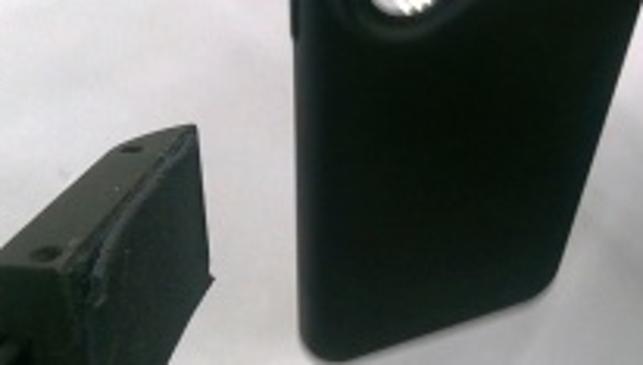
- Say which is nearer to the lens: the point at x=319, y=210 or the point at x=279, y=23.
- The point at x=319, y=210
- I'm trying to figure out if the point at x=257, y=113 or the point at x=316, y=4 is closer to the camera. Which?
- The point at x=316, y=4
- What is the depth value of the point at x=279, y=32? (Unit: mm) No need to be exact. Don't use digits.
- Three hundred ten millimetres
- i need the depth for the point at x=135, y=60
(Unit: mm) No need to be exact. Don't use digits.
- Two hundred seventy-three millimetres
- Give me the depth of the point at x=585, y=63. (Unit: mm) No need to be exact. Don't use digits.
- One hundred forty-one millimetres
